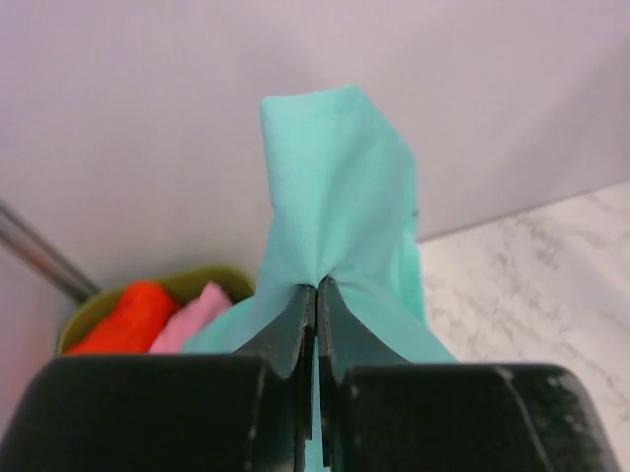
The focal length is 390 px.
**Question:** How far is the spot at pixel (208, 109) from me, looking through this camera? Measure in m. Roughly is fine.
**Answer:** 0.43 m.

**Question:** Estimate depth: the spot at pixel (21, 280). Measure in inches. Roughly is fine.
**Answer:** 19 in.

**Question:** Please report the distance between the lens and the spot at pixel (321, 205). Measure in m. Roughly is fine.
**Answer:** 0.15 m.

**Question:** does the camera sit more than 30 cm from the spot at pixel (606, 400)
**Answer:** Yes.

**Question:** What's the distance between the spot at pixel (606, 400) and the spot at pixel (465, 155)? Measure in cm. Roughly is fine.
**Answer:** 42 cm.

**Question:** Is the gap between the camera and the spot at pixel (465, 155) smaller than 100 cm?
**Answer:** Yes.

